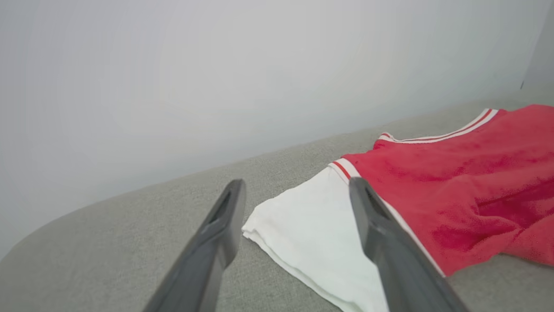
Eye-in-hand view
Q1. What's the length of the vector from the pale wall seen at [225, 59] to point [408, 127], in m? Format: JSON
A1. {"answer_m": 0.276}

